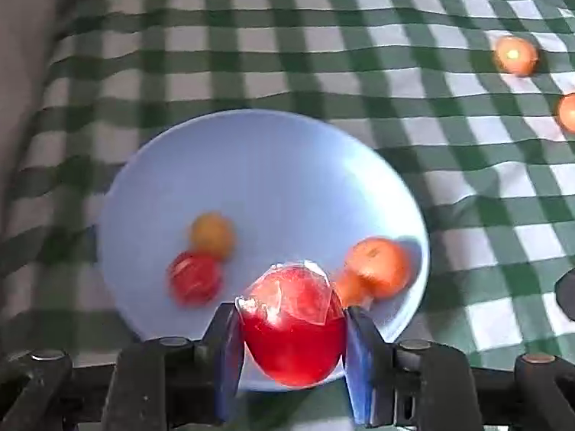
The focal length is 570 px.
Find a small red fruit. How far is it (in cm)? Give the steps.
Pixel: (195, 277)
Edge pixels: (168, 279), (223, 279)
Size in pixels = 223 - 168 = 55 px
True size ~ 3.1 cm
Distance from the camera = focal length * true size / size in pixels = 570 * 3.1 / 55 = 32.1 cm
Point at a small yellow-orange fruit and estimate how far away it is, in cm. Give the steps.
Pixel: (211, 234)
Edge pixels: (189, 227), (235, 242)
Size in pixels = sqrt((235 - 189)**2 + (242 - 227)**2) = 48 px
True size ~ 2.8 cm
Distance from the camera = focal length * true size / size in pixels = 570 * 2.8 / 48 = 33.2 cm
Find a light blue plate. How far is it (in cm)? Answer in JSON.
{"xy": [266, 168], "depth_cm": 38.3}
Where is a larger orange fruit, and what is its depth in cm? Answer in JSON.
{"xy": [377, 267], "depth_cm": 32.1}
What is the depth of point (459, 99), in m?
0.47
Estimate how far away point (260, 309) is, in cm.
14.0
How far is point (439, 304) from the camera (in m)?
0.34
